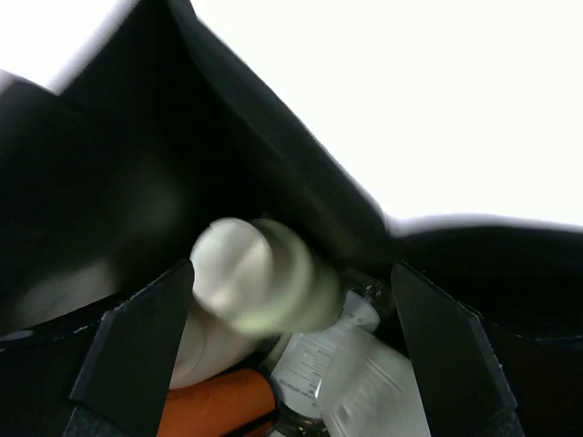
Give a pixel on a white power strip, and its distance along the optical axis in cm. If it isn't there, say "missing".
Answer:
missing
